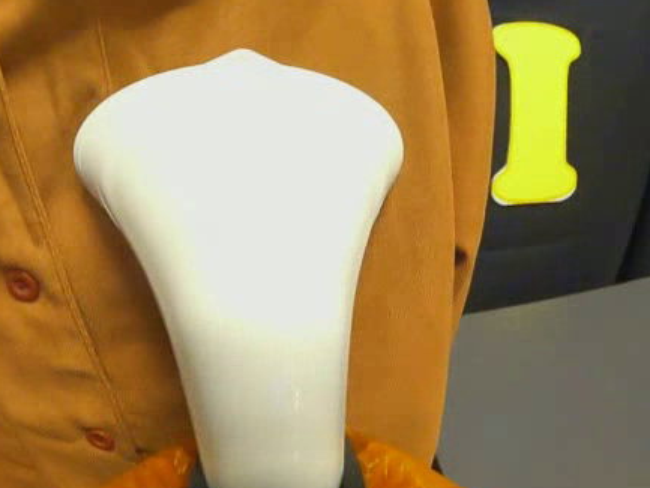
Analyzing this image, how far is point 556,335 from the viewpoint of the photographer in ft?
1.097

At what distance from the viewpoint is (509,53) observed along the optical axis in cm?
64.7

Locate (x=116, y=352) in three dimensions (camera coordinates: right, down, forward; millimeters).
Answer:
(-82, 50, 179)

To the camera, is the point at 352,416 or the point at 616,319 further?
the point at 616,319

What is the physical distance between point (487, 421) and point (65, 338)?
23.9cm

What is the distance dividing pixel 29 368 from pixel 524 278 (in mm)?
836

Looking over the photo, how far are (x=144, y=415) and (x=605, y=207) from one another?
92.0cm

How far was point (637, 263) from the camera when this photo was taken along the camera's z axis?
0.930m

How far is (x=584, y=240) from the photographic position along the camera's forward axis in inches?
34.02

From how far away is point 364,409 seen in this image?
0.663ft

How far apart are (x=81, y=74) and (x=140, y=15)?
3.0cm

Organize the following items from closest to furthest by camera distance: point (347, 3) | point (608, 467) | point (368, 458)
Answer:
point (368, 458) < point (347, 3) < point (608, 467)

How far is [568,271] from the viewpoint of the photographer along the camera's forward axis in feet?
2.904

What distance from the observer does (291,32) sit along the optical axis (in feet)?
0.500

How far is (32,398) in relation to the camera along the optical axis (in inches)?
7.08

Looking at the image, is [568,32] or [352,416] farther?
[568,32]

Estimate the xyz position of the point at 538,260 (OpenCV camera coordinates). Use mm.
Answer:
(391, 36, 842)

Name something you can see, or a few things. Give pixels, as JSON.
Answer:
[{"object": "garment steamer", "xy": [245, 272]}]
